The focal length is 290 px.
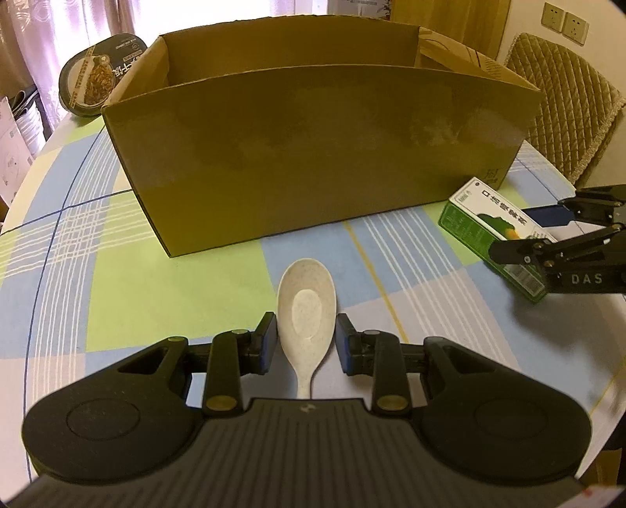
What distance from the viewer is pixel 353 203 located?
221 mm

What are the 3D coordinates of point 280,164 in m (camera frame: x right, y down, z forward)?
(-0.017, -0.052, 0.172)

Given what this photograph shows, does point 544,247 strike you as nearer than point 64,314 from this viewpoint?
Yes

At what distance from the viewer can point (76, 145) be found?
1.050 ft

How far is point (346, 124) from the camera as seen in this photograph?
16.1 centimetres

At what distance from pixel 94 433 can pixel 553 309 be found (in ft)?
0.96

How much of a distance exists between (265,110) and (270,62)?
217mm

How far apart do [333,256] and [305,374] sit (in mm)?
92

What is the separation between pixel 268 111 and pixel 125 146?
80 mm

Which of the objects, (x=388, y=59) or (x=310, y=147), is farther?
(x=388, y=59)

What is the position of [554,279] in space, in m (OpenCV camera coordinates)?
(0.147, 0.018, 0.129)

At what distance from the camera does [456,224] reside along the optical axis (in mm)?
220

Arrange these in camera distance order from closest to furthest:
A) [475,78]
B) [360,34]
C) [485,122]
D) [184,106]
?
[184,106]
[475,78]
[485,122]
[360,34]

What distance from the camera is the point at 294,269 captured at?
168mm

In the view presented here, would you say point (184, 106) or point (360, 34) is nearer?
point (184, 106)

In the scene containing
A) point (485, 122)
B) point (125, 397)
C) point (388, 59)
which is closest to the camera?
point (125, 397)

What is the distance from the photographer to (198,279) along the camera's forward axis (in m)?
0.20

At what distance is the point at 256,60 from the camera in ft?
0.94

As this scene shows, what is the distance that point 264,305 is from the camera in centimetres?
18.8

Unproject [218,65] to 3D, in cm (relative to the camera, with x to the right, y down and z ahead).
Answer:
(-10.4, -21.3, 27.7)

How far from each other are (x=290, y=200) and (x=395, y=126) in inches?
3.41

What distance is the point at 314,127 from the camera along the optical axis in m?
0.16

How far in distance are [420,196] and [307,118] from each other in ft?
0.44
